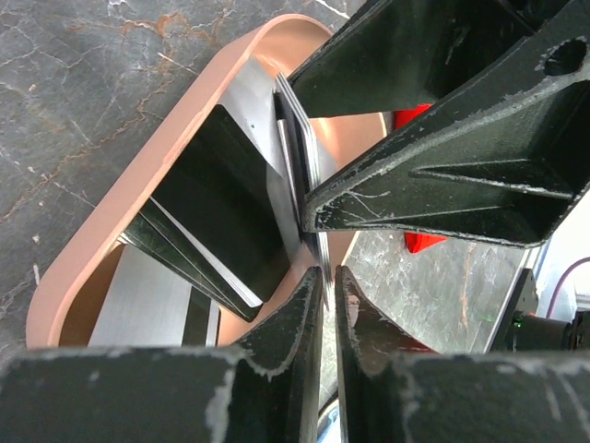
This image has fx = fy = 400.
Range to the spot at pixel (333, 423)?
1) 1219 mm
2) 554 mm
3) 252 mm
3
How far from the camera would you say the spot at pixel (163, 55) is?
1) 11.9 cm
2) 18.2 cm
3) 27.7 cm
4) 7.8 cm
2
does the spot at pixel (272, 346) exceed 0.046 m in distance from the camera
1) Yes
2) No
1
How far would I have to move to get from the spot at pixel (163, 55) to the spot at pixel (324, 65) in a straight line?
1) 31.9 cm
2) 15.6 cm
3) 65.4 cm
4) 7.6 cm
4
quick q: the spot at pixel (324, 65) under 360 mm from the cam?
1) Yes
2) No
1
